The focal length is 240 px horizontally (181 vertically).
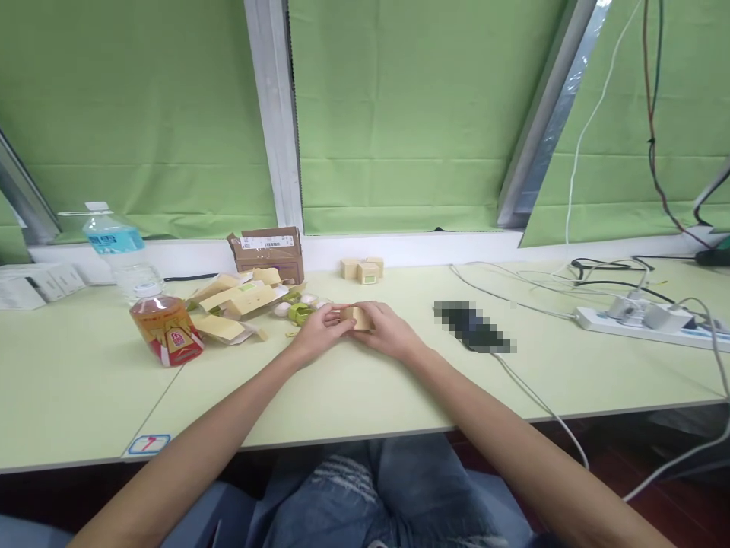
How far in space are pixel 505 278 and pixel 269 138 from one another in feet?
2.864

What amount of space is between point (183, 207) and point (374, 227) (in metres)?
0.650

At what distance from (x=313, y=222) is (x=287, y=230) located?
0.191m

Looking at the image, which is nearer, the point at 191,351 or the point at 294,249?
the point at 191,351

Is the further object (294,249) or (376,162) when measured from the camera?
(376,162)

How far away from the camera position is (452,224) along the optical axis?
0.969 m

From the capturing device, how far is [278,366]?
329 mm

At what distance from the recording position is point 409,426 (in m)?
0.322

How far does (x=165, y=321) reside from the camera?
33.1 cm

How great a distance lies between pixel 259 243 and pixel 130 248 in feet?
0.895

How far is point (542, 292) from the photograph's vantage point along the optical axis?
2.413 feet

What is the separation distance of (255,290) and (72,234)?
780 mm

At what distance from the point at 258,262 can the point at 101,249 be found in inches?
12.78

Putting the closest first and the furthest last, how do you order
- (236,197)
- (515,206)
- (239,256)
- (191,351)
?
(191,351) → (239,256) → (236,197) → (515,206)

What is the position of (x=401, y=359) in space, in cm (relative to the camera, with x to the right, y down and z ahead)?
(5.4, 17.8, 39.7)

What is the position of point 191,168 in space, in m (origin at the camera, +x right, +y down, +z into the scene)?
(-0.518, -0.418, 0.658)

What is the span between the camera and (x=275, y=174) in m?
0.679

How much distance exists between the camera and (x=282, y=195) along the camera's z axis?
0.714 metres

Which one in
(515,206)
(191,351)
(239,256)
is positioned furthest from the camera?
(515,206)

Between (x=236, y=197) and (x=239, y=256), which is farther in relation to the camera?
(x=236, y=197)

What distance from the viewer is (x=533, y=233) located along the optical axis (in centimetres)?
91.9

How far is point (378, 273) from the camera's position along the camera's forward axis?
72.6 cm

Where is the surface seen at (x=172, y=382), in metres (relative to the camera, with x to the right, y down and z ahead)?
(-0.295, 0.221, 0.341)
